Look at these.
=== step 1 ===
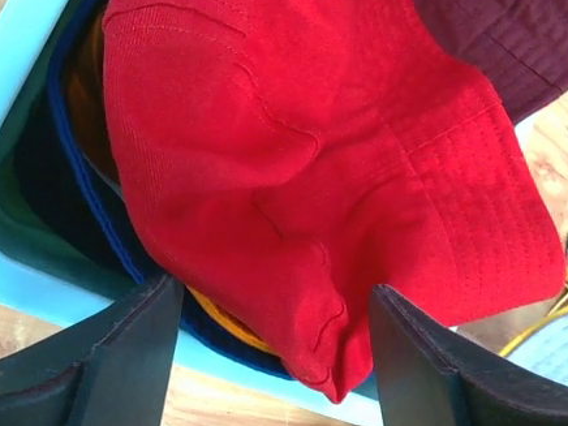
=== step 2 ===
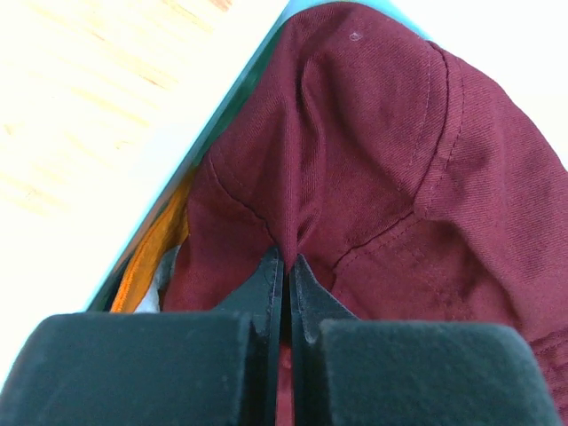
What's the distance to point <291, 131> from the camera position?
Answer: ~13.6 centimeters
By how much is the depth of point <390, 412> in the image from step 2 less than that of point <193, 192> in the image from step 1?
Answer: 12.0 centimeters
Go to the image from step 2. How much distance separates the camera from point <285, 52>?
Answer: ~13.9 centimeters
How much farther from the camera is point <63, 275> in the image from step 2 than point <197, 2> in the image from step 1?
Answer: 7.4 centimeters
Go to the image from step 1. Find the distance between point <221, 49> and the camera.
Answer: ~14.8 centimeters
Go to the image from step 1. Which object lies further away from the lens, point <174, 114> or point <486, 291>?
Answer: Point <486, 291>
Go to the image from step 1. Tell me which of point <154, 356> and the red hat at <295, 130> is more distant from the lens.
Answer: The red hat at <295, 130>
